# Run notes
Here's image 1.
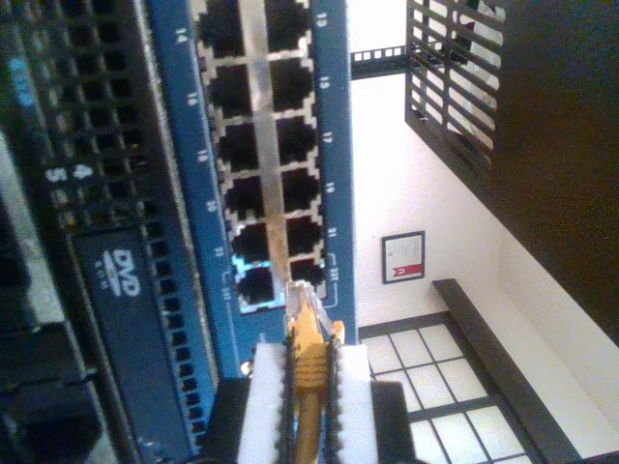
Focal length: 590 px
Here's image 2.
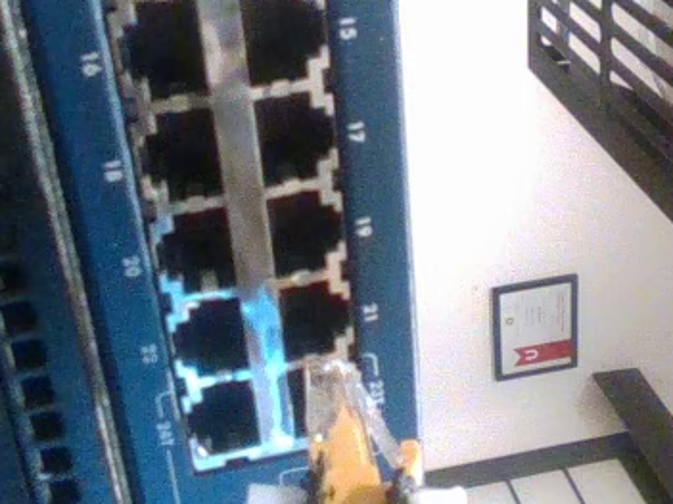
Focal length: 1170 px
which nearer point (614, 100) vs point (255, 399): point (255, 399)
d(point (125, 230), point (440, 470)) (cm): 460.7
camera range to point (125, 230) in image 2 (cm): 14.7
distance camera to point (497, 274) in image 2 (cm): 411.3
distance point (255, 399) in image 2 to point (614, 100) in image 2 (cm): 35.6
